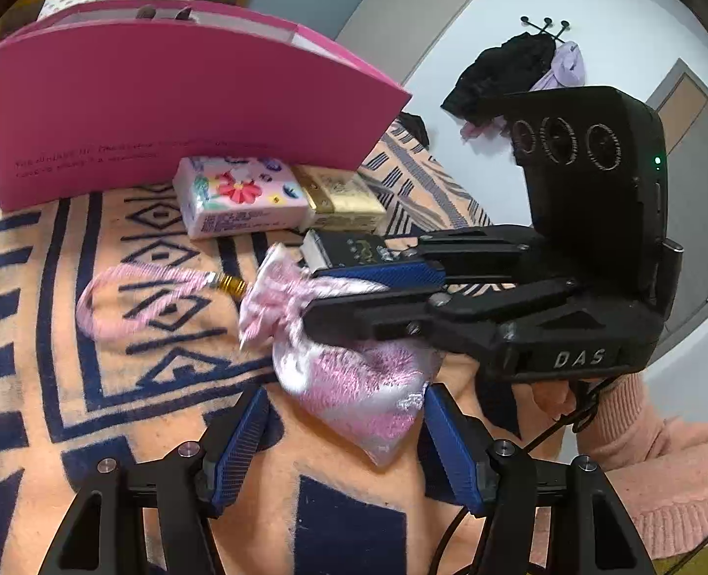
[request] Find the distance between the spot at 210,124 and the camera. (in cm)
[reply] Roughly 14.6 cm
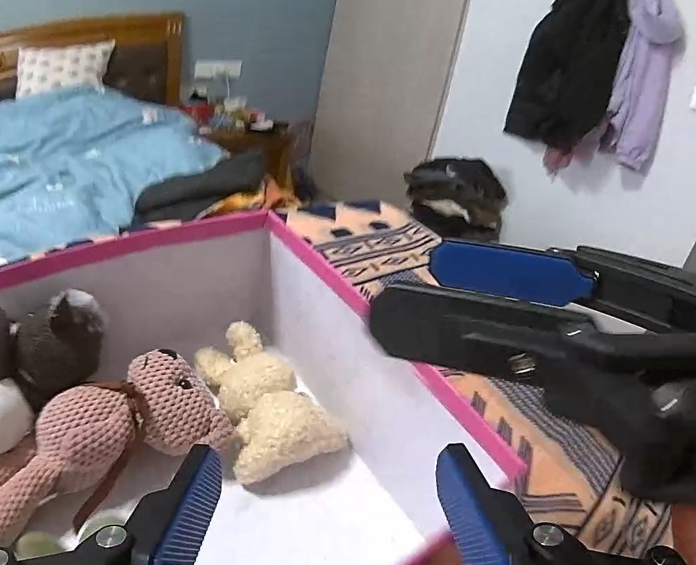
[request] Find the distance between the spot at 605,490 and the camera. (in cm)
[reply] Roughly 27.9 cm
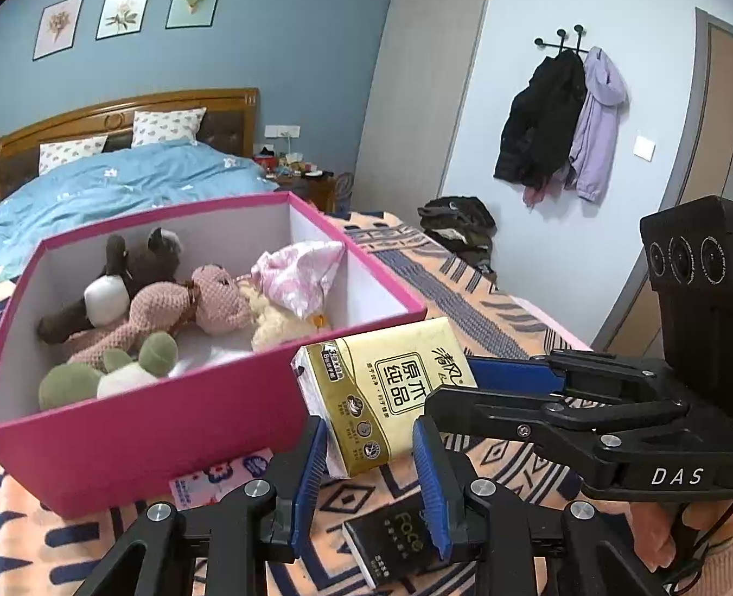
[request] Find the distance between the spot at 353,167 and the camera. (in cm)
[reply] Roughly 245.6 cm
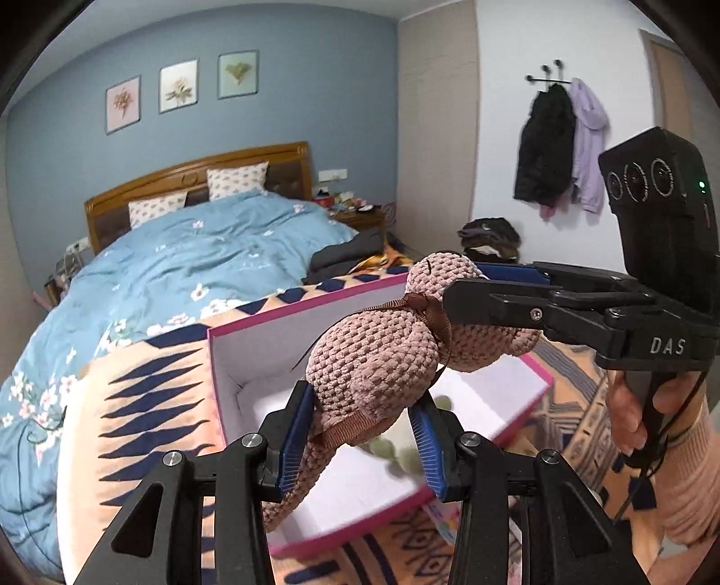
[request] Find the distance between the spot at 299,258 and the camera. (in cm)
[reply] Roughly 97.1 cm
